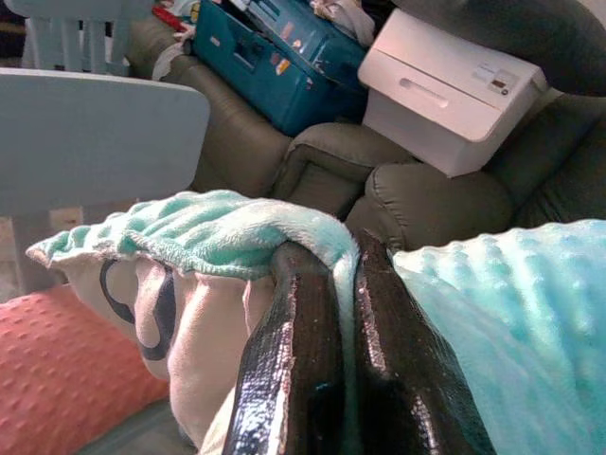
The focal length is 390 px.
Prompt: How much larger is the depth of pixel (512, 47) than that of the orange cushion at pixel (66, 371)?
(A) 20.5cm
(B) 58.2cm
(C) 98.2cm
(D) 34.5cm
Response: D

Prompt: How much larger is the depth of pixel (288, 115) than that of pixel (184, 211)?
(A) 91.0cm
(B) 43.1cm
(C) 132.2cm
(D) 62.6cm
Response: A

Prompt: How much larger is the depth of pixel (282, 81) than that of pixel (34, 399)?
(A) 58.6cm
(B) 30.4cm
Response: A

